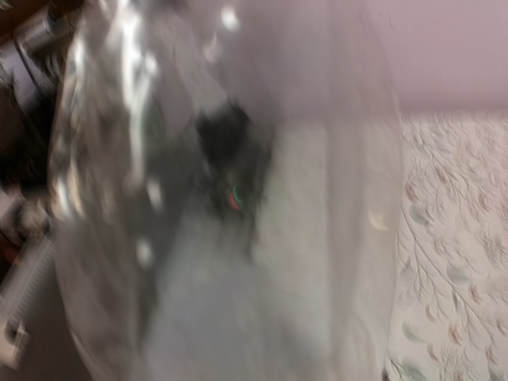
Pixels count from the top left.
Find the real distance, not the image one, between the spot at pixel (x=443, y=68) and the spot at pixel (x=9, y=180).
That's roughly 3.250 m.
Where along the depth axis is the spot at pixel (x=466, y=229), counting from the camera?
Somewhere near 0.353 m.
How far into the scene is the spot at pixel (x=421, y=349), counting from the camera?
About 0.262 m.
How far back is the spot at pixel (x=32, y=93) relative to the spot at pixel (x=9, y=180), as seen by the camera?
The gap is 0.465 m.
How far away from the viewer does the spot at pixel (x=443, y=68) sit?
The spot at pixel (x=443, y=68) sits about 0.526 m away.
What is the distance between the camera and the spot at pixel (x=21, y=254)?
I'd say 0.612 m.
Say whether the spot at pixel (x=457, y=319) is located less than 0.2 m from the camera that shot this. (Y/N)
N
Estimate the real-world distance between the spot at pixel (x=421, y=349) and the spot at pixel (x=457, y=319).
Roughly 0.060 m.
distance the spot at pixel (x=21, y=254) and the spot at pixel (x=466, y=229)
0.971 m
